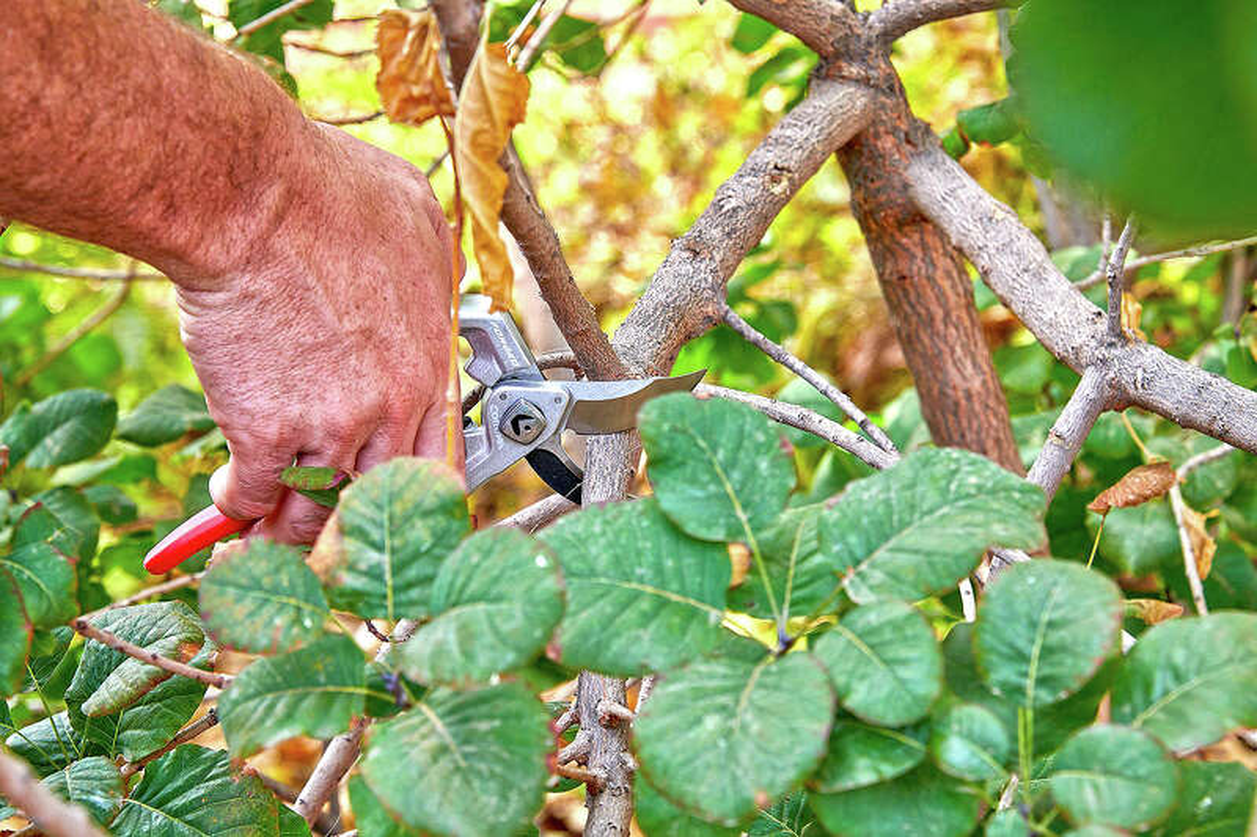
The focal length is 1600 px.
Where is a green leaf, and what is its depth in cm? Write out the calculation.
Location: (926, 523)
Edge pixels: (827, 555), (1037, 489)
Apparent size = √((1037 - 827)² + (555 - 489)²) = 220 px
Actual size ≈ 5.8 cm
Distance = focal length · actual size / apparent size = 1600 · 5.8 / 220 = 42.2 cm
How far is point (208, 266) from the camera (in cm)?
56.6
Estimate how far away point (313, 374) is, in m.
0.59
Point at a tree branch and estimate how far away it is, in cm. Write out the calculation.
Location: (737, 223)
Edge pixels: (627, 365), (847, 82)
Apparent size = √((847 - 627)² + (365 - 82)²) = 358 px
Actual size ≈ 14.6 cm
Distance = focal length · actual size / apparent size = 1600 · 14.6 / 358 = 65.3 cm
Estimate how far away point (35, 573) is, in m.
0.47
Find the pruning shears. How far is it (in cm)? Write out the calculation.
Location: (498, 427)
Edge pixels: (145, 559), (701, 371)
Apparent size = √((701 - 145)² + (559 - 371)²) = 587 px
Actual size ≈ 22.3 cm
Distance = focal length · actual size / apparent size = 1600 · 22.3 / 587 = 60.8 cm
